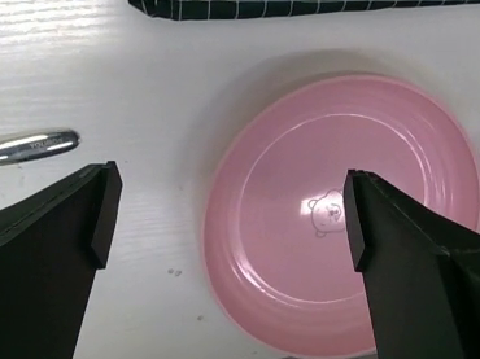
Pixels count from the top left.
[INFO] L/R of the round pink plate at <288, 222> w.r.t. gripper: right
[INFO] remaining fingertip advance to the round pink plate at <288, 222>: 8.9 centimeters
